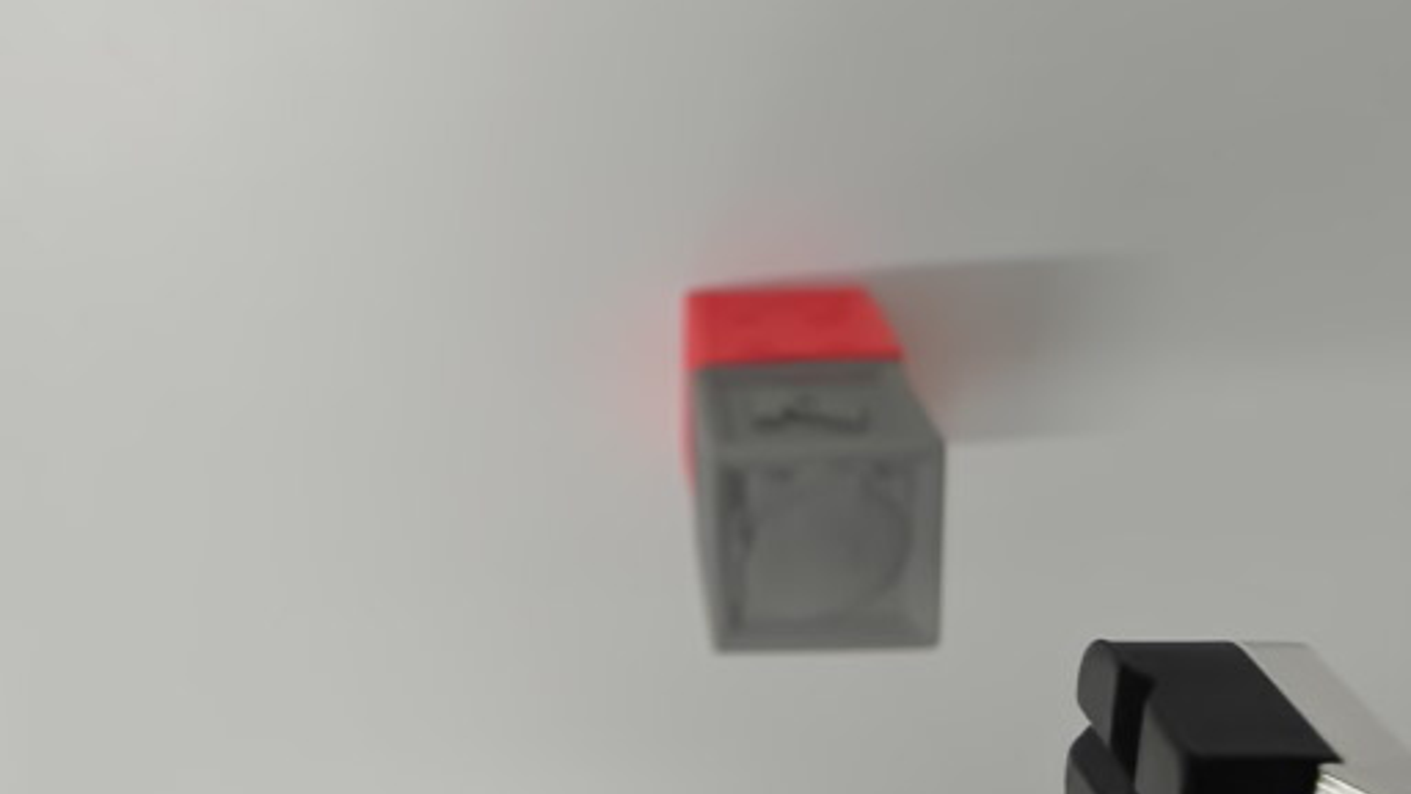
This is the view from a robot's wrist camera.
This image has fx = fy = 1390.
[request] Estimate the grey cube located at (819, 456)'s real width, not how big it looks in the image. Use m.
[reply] About 0.056 m
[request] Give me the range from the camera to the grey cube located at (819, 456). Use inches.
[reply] About 12.6 in
